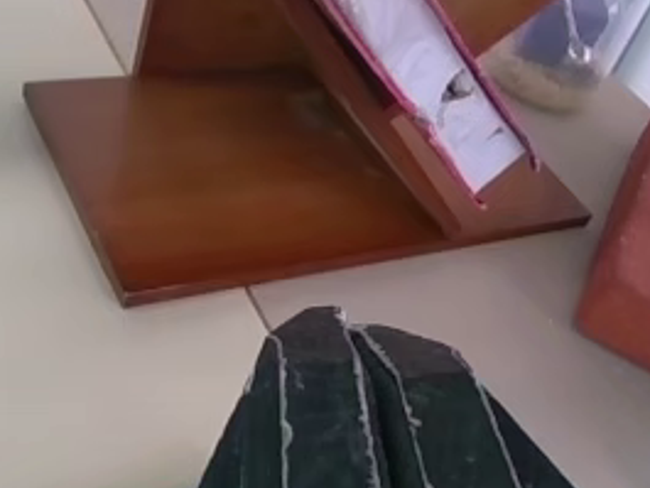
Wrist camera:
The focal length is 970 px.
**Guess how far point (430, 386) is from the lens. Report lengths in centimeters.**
The camera is 7.6 cm from point (430, 386).

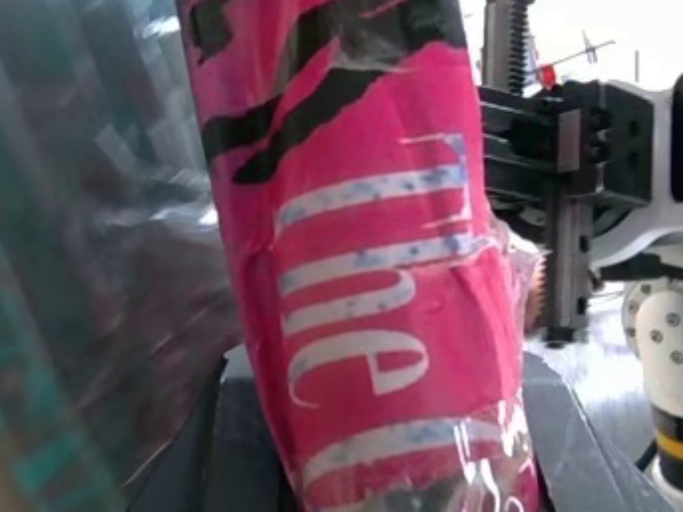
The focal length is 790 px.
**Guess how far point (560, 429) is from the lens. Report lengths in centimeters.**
The camera is 6.9 cm from point (560, 429).

